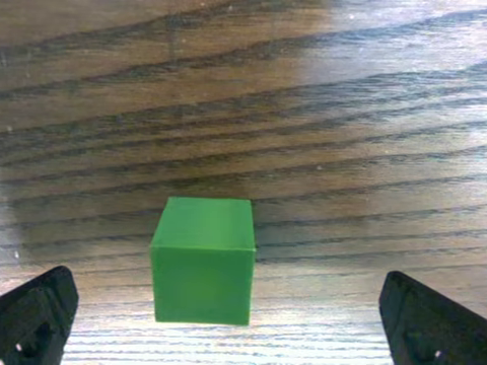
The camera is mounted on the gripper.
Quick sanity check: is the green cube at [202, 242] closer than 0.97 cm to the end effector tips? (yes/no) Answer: no
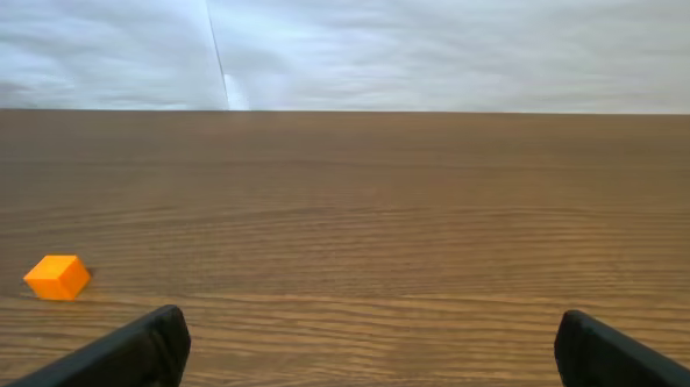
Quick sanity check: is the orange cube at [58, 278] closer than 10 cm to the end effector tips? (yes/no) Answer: no
